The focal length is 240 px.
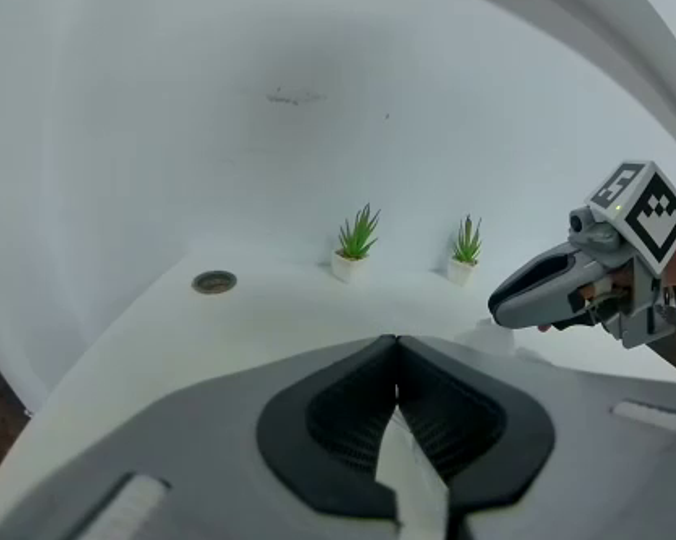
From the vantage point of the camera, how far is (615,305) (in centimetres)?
14.0

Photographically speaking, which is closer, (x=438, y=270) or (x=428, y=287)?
(x=428, y=287)

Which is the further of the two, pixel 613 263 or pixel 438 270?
pixel 438 270

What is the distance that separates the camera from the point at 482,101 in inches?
12.93

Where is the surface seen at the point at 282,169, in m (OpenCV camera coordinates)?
(-0.098, -0.165, 0.394)

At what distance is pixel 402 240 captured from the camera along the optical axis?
45.3 centimetres

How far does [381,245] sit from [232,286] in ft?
0.871

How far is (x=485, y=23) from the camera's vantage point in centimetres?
25.5

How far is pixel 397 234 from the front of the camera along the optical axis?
0.447 metres

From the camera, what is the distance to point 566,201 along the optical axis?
16.46 inches

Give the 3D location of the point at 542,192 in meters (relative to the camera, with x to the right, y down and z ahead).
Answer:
(0.455, -0.160, 0.407)

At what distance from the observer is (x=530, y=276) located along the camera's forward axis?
0.205 meters

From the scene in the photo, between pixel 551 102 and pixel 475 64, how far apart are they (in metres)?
0.214

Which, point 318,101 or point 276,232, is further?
point 276,232

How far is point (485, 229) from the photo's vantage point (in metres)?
0.446

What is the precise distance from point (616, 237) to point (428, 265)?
0.364 m

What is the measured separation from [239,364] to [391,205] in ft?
1.101

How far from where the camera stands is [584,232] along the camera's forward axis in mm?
153

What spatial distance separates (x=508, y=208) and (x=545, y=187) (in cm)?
11.9

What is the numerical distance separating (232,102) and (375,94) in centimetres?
24.1

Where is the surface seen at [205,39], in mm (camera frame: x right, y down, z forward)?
(-253, -365, 292)
